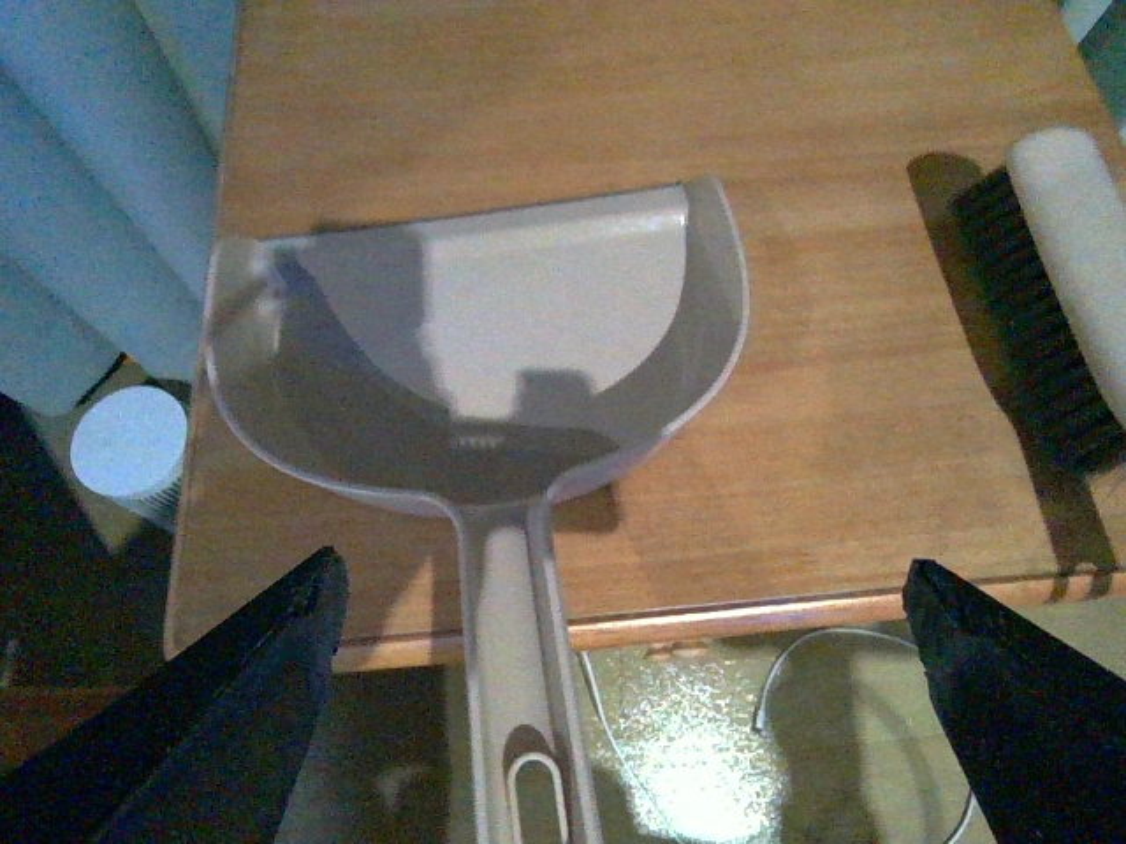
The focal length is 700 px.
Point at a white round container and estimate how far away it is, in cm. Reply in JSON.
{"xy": [129, 449], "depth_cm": 66.4}
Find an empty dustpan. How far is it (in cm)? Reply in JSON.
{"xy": [477, 352], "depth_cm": 32.9}
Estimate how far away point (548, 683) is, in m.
0.199
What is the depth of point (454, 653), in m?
0.277
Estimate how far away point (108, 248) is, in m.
0.589
